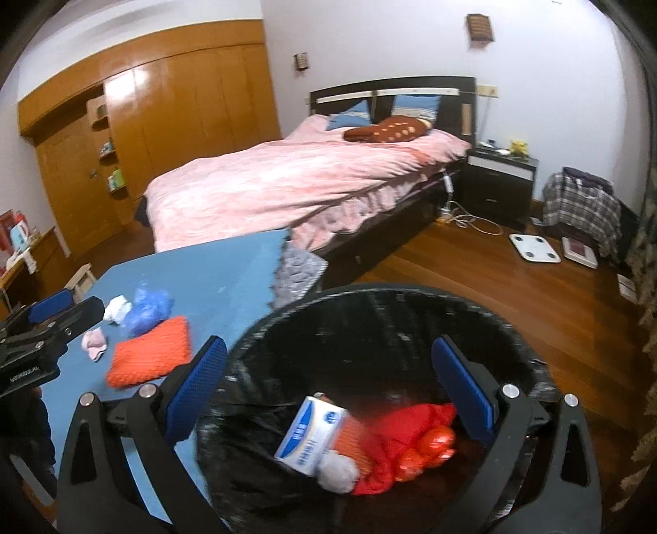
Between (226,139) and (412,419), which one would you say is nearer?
(412,419)

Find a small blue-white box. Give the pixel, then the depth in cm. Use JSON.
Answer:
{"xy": [312, 435], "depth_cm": 26.6}

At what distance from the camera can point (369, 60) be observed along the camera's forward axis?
174.3cm

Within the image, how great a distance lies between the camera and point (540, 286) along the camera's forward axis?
89.3cm

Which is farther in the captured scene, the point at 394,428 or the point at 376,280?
the point at 376,280

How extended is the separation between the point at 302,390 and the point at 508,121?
200.8 centimetres

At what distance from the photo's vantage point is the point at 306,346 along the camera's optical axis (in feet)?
1.011

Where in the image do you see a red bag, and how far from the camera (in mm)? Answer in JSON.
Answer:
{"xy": [415, 447], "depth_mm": 232}

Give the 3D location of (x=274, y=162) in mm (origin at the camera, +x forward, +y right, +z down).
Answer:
(1175, -281, -540)

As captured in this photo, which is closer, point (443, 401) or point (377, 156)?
point (443, 401)

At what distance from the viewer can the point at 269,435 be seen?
24.5cm

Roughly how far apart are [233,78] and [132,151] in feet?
5.191

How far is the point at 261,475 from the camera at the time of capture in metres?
0.170

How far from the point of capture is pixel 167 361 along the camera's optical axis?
252 millimetres

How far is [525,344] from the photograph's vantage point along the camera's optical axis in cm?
19.7

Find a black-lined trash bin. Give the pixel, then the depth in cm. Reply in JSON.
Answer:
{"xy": [369, 300], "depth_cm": 31.7}

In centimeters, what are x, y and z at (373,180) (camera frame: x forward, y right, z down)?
(100.5, 18.1, -37.3)

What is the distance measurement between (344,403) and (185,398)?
294mm

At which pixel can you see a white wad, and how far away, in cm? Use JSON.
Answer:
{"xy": [336, 473], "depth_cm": 22.2}

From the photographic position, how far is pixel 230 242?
20.68 inches

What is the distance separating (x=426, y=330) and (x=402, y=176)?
99.5 cm
